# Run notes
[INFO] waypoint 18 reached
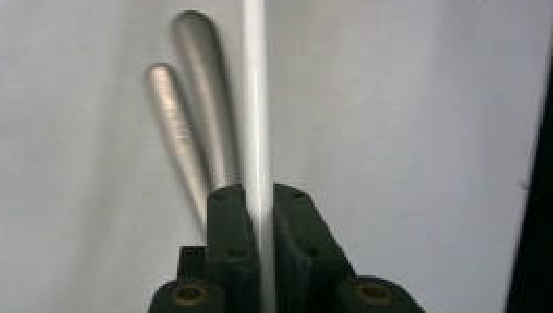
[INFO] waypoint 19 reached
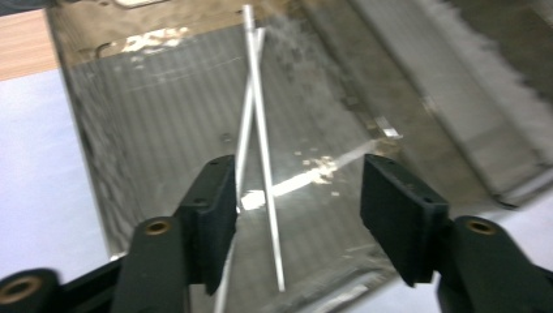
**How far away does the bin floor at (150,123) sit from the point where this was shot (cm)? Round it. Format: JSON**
{"value_cm": 22}

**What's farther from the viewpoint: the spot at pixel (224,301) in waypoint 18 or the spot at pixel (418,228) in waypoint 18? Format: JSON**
{"value": "spot at pixel (418,228) in waypoint 18"}

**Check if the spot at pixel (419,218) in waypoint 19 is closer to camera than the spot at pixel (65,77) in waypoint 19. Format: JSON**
{"value": true}

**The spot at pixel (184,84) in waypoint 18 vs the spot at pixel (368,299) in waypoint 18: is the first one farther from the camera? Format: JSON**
{"value": true}

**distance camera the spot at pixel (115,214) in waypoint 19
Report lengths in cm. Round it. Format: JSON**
{"value_cm": 14}

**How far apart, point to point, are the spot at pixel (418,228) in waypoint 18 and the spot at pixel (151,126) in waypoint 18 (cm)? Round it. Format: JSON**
{"value_cm": 11}

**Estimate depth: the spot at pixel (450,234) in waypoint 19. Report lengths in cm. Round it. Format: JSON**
{"value_cm": 7}

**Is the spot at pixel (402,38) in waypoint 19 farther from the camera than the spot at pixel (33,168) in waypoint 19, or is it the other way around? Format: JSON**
{"value": "spot at pixel (402,38) in waypoint 19"}

